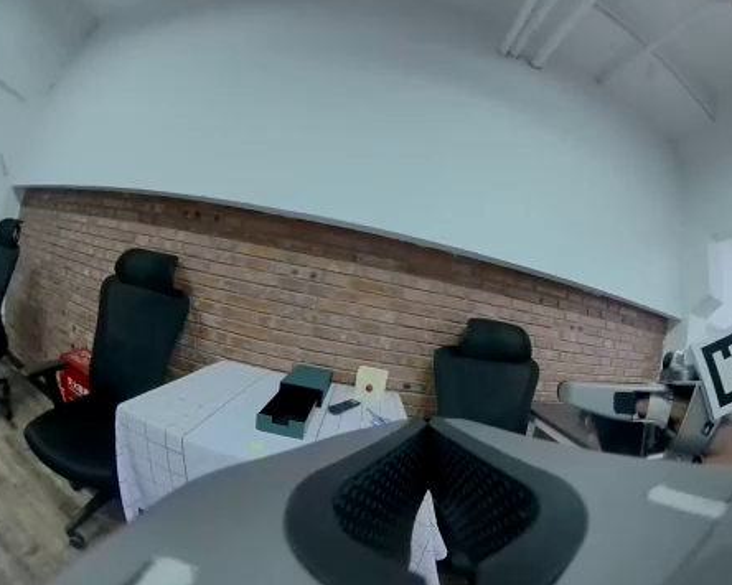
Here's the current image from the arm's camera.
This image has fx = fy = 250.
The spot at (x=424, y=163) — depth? The range from the camera to the spot at (x=424, y=163) is 98 cm.
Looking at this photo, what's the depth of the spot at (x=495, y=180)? From where the picture was taken, the spot at (x=495, y=180) is about 97 cm away.
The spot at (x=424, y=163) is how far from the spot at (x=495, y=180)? The spot at (x=495, y=180) and the spot at (x=424, y=163) sit about 34 cm from each other.
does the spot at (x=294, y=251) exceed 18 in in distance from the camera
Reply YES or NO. YES
